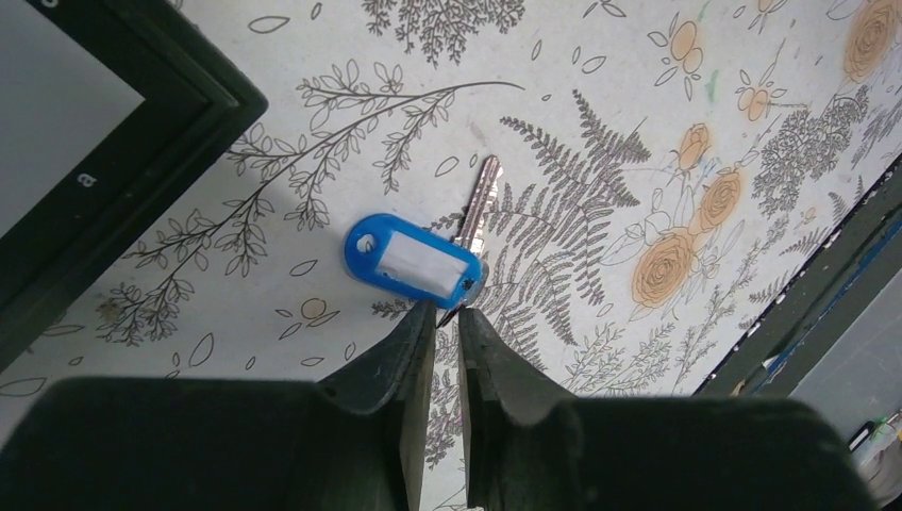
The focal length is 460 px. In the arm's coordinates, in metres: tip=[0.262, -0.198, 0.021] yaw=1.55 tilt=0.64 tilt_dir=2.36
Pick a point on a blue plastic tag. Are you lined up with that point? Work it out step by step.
Blue plastic tag: at (402, 260)
Spot straight below the gripper: (438, 309)
Gap right in the picture ≈ -0.012 m
Gap up in the picture ≈ 0.021 m
Picture right, in the arm's axes = (cos(yaw), sin(yaw)) = (cos(1.55), sin(1.55)) = (0.021, 1.000)
Picture up, in the arm's axes = (-sin(yaw), cos(yaw)) = (-1.000, 0.021)
Move = gap right × picture right + gap up × picture up = -0.012 × (0.021, 1.000) + 0.021 × (-1.000, 0.021) = (-0.021, -0.012) m
Goal = tip + move = (0.262, -0.198) + (-0.021, -0.012) = (0.241, -0.210) m
Distance to move = √((-0.021)² + (-0.012)²) = 0.024 m
Lined up (within 0.02 m)? 0.024 ≥ 0.02, so no
